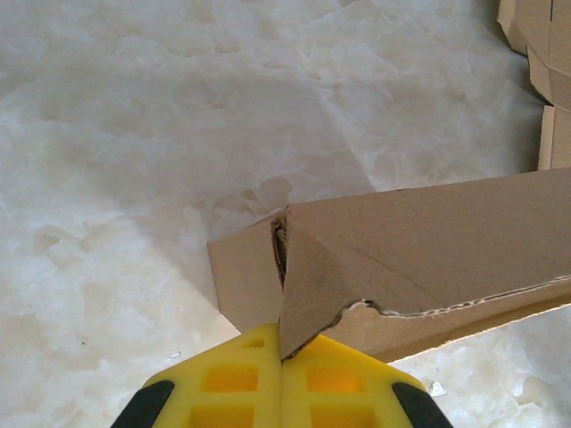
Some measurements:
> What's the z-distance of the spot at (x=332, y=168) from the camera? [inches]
About 11.2 in
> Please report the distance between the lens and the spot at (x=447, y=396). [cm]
About 29.5 cm
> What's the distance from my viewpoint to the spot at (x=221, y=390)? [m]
About 0.073 m
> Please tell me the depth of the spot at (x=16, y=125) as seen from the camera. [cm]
About 21.8 cm
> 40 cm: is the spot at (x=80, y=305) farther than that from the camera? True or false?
False
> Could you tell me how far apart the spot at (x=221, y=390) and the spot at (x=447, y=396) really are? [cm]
About 29.5 cm
